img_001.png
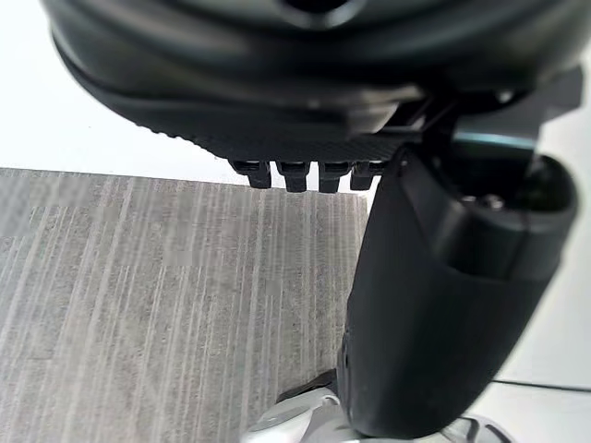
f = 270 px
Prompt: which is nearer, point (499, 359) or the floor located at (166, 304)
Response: point (499, 359)

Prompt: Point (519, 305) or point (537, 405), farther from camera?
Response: point (537, 405)

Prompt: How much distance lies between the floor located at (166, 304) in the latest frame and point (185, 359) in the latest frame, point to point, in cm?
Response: 12.1 centimetres

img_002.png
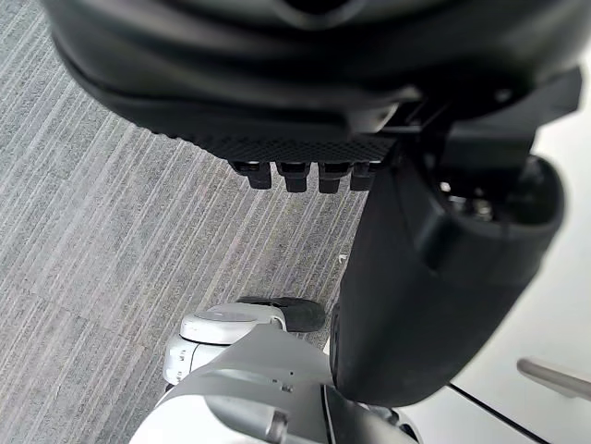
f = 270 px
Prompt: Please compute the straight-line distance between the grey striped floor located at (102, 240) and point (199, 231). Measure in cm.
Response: 19.7 centimetres

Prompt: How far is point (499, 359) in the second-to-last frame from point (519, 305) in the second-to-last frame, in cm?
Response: 1.5 centimetres

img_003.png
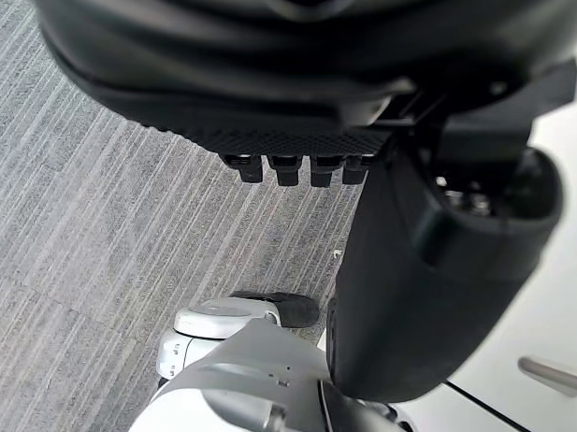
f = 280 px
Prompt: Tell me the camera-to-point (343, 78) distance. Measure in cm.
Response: 4.2 centimetres

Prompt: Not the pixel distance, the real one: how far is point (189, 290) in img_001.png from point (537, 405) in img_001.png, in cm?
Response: 58.8 centimetres

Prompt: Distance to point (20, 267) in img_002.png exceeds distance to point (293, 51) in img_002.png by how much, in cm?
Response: 52.2 centimetres

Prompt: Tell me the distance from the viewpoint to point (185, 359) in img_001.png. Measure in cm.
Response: 55.3 centimetres

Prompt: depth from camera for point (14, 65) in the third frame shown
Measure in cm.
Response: 64.3 centimetres

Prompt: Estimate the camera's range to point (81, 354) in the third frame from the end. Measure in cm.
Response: 53.3 centimetres

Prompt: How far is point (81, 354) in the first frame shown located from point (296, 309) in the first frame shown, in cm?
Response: 43.3 centimetres

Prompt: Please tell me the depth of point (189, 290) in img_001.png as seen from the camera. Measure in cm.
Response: 59.9 centimetres

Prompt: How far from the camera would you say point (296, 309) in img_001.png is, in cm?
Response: 61.4 centimetres

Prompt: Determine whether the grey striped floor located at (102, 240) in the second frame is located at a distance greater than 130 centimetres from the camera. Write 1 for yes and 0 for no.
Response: 0

